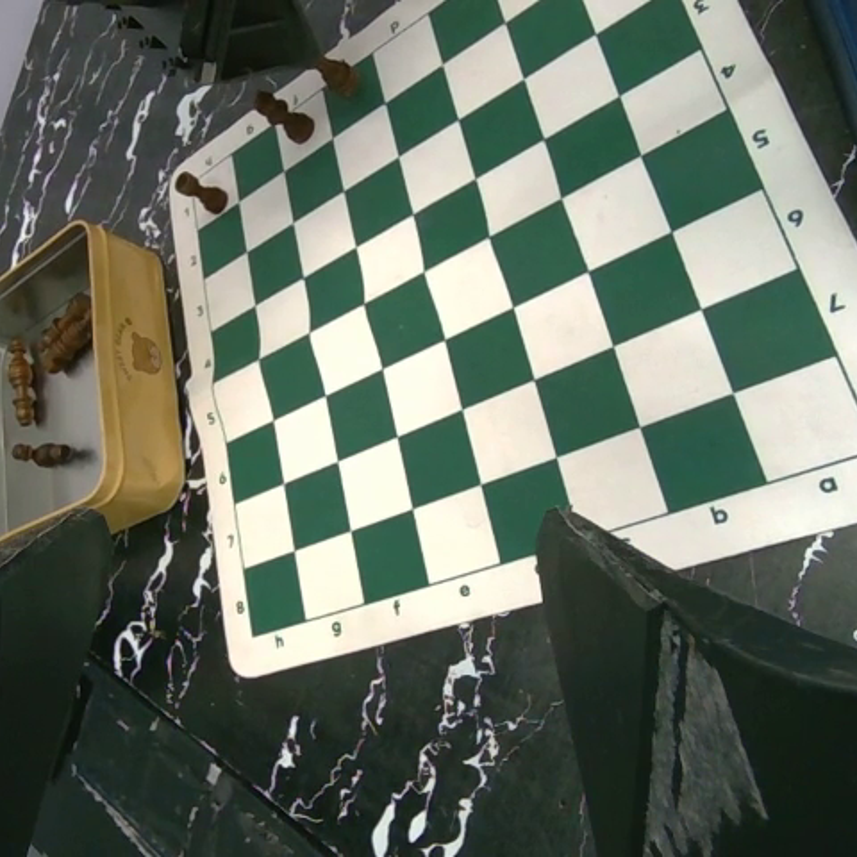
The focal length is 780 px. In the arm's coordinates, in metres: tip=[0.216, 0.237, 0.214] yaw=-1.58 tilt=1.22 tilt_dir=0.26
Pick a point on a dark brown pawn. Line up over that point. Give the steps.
Dark brown pawn: pixel (297, 124)
Going straight down, the gripper lands at: (634, 582)
Offset right in the image ≈ -0.157 m
Offset up in the image ≈ 0.267 m
Image right, in the arm's axes = (cos(yaw), sin(yaw)) = (cos(-1.58), sin(-1.58)) = (-0.009, -1.000)
Image up, in the arm's axes = (-sin(yaw), cos(yaw)) = (1.000, -0.009)
Move = offset right × image right + offset up × image up = -0.157 × (-0.009, -1.000) + 0.267 × (1.000, -0.009) = (0.268, 0.155) m
Goal = tip + move = (0.216, 0.237) + (0.268, 0.155) = (0.484, 0.392) m
Length of the move = √(0.268² + 0.155²) = 0.310 m
Lined up before moving (within 0.02 m)? 0.310 ≥ 0.02, so no
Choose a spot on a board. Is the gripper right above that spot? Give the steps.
Board: pixel (532, 302)
Going straight down, the gripper lands at: (634, 582)
Offset right in the image ≈ -0.031 m
Offset up in the image ≈ 0.126 m
Image right, in the arm's axes = (cos(yaw), sin(yaw)) = (cos(-1.58), sin(-1.58)) = (-0.009, -1.000)
Image up, in the arm's axes = (-sin(yaw), cos(yaw)) = (1.000, -0.009)
Move = offset right × image right + offset up × image up = -0.031 × (-0.009, -1.000) + 0.126 × (1.000, -0.009) = (0.126, 0.030) m
Goal = tip + move = (0.216, 0.237) + (0.126, 0.030) = (0.342, 0.267) m
Length of the move = √(0.126² + 0.030²) = 0.130 m
Lined up (within 0.02 m)? 0.130 ≥ 0.02, so no
